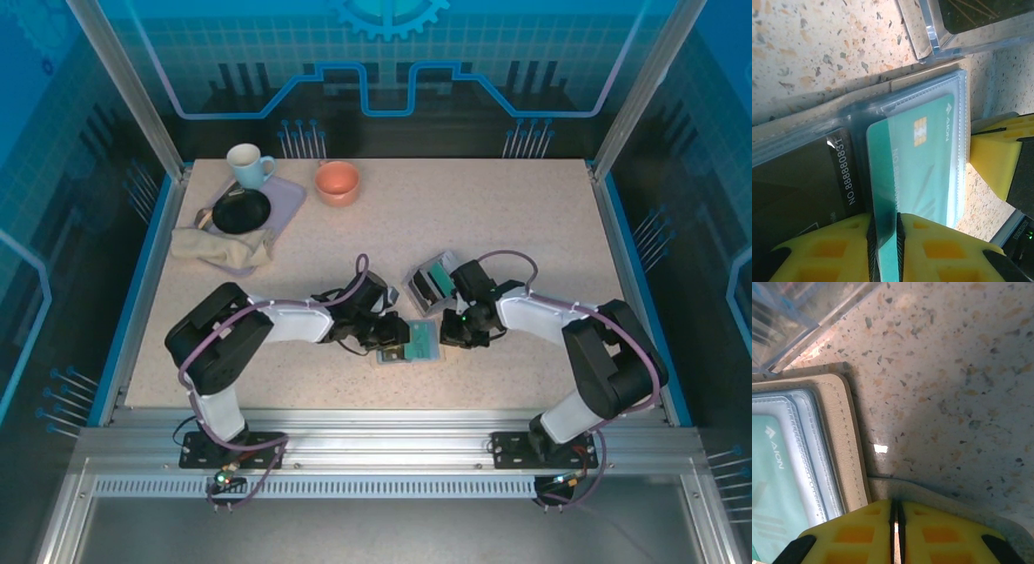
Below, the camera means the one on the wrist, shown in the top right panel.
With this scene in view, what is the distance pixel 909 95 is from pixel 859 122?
0.076 ft

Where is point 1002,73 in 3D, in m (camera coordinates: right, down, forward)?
(0.078, -0.048, 0.166)

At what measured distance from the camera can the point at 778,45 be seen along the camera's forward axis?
6.0 cm

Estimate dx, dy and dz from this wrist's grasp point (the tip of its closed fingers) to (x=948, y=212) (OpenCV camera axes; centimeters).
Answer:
(3.5, 0.7, 4.0)

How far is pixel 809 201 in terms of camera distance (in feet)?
0.236

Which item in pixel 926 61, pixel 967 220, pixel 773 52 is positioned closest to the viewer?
pixel 773 52

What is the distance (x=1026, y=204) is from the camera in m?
0.123

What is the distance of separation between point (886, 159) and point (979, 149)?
78 mm

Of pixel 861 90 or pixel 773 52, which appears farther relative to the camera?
pixel 861 90

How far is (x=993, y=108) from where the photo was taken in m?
0.171

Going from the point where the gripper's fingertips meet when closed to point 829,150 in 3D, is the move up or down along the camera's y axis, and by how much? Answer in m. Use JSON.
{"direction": "up", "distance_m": 0.031}

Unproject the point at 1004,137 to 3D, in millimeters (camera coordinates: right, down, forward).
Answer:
(62, -2, 128)

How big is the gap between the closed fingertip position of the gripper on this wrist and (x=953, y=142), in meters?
0.052

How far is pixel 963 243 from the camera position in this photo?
66 millimetres

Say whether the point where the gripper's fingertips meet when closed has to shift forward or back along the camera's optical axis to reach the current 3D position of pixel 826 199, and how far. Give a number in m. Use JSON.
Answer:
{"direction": "back", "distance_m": 0.017}

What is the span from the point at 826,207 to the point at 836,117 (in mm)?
31

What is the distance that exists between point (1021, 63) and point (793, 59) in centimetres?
18.5

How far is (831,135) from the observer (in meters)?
0.072

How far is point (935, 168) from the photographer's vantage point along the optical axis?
0.358ft

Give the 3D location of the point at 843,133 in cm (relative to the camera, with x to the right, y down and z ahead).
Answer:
(-1.6, -0.2, 7.5)

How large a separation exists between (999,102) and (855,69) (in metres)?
0.135

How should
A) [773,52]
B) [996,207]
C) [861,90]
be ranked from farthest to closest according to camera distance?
[996,207] → [861,90] → [773,52]

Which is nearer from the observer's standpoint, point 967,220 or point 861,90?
point 861,90

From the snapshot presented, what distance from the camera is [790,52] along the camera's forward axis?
0.063 metres

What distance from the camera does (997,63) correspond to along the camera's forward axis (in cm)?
15.6

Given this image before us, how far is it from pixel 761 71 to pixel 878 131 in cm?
3.8

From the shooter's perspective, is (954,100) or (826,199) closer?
(826,199)
